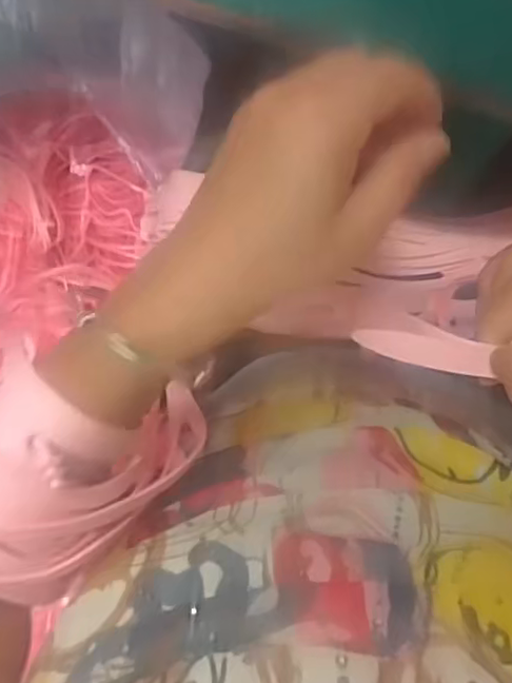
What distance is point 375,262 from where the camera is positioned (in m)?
0.48

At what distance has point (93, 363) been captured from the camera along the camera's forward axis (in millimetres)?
252

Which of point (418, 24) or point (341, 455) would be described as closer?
point (418, 24)

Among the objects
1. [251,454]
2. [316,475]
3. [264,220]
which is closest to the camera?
[264,220]

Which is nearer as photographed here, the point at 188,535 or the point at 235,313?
the point at 235,313

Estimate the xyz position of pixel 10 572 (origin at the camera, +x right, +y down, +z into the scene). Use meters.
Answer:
(-0.097, 0.090, 0.268)

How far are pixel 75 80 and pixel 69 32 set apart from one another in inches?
2.23

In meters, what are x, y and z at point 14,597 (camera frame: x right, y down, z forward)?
(-0.098, 0.102, 0.275)

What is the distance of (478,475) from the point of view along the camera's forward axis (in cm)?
34.1

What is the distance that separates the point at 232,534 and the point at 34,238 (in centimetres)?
60.8

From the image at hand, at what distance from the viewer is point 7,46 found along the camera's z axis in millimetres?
689

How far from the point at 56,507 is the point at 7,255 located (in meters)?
0.58

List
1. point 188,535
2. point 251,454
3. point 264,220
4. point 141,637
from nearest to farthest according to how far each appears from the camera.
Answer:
point 264,220, point 141,637, point 188,535, point 251,454

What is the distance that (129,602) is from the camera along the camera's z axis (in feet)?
0.86

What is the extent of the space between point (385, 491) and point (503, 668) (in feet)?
0.30

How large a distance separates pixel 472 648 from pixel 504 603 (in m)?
0.02

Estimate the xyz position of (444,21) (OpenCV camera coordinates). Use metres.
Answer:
(0.091, -0.155, 0.287)

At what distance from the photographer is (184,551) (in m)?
0.28

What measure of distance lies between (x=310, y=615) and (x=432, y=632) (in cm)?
4.4

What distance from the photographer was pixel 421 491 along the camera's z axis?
30.4 centimetres

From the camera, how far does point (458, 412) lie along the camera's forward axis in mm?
392

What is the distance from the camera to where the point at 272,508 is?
303mm

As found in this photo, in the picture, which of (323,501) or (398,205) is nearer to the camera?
(398,205)
